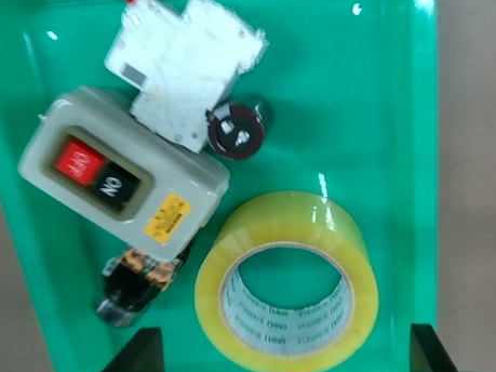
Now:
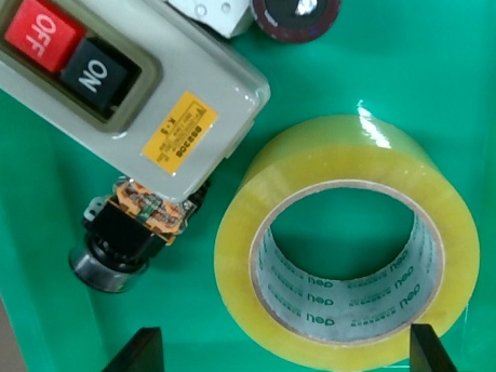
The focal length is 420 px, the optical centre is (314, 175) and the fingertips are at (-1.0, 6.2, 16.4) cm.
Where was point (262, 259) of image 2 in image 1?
[230, 297]
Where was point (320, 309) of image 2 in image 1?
[276, 332]
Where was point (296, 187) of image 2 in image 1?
[251, 246]
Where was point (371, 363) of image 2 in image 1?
[312, 371]
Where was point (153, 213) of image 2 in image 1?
[152, 269]
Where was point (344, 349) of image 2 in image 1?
[291, 361]
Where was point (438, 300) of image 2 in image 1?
[353, 321]
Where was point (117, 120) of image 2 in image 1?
[126, 212]
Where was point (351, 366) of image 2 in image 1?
out of view
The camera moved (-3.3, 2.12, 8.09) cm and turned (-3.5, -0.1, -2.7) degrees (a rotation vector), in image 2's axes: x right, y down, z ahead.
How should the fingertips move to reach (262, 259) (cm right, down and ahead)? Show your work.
In image 1: (230, 297)
Lens distortion: small
Corrected for the turn = (230, 297) rotated by (3.5, 0.1, 2.7) degrees = (227, 266)
Shift in x = 227 - 262 = -35 px
Pixels from centre = 227 - 314 = -87 px
Depth = (focal length * move right - pixels from centre * move ahead) / shift = (420 * (-3.3) - (-87) * 8.09) / (-35) = (-1386 - (-703.83)) / (-35) = -682.17 / (-35) = 19.5 cm
Right of the camera = (x - centre x) * depth / focal length = (262 - 314) * 19.5 / 420 = -2.4 cm
Down from the camera = (y - centre y) * depth / focal length = (259 - 175) * 19.5 / 420 = 3.9 cm
Offset = (right, down, depth) - fingertips = (-2.4, 3.9, 19.5) - (-1.0, 6.2, 16.4) = (-1.4, -2.3, 3.1) cm
Between the fingers? no
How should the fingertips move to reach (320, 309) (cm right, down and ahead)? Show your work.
In image 1: (276, 332)
Lens distortion: small
Corrected for the turn = (276, 332) rotated by (3.5, 0.1, 2.7) degrees = (271, 301)
Shift in x = 271 - 320 = -49 px
Pixels from centre = 271 - 314 = -43 px
Depth = (focal length * move right - pixels from centre * move ahead) / shift = (420 * (-3.3) - (-43) * 8.09) / (-49) = (-1386 - (-347.87)) / (-49) = -1038.13 / (-49) = 21.2 cm
Right of the camera = (x - centre x) * depth / focal length = (320 - 314) * 21.2 / 420 = 0.3 cm
Down from the camera = (y - centre y) * depth / focal length = (309 - 175) * 21.2 / 420 = 6.8 cm
Offset = (right, down, depth) - fingertips = (0.3, 6.8, 21.2) - (-1.0, 6.2, 16.4) = (1.3, 0.6, 4.8) cm
Between the fingers? no
